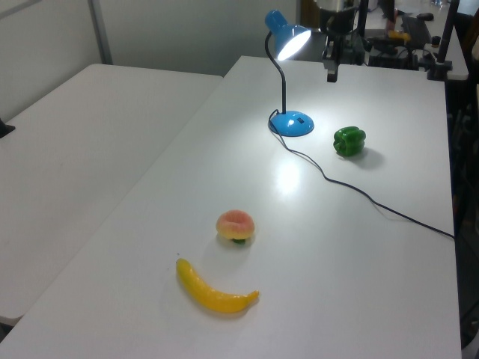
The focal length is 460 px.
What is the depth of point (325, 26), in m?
0.982
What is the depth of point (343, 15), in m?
0.954
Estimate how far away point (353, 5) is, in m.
0.944
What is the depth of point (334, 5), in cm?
93.7
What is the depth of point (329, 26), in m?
0.975
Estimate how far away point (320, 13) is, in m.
0.980
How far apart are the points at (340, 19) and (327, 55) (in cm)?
7.8
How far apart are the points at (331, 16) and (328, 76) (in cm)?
14.9
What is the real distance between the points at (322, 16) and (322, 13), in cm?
0.8
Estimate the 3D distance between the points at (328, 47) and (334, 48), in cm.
1.2
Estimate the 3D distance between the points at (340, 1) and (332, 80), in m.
0.195
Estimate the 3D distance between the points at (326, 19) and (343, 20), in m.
0.036
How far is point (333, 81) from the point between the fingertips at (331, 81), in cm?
1.7
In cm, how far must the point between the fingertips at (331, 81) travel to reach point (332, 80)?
1.8
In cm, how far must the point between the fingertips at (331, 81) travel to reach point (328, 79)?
1.8
